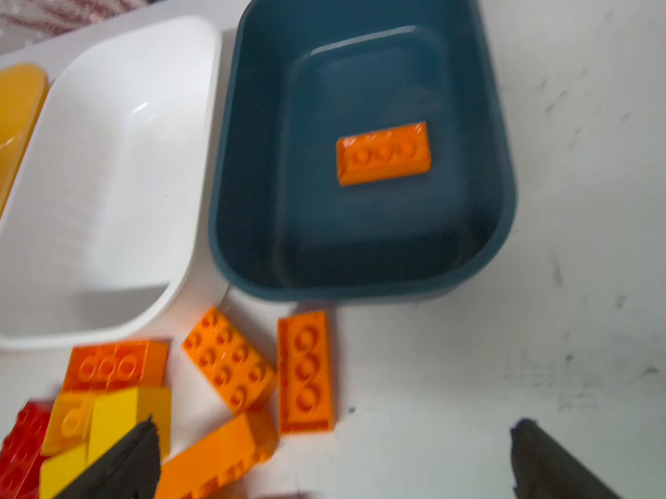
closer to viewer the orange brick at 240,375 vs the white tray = The orange brick.
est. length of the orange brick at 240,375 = 0.065 metres.
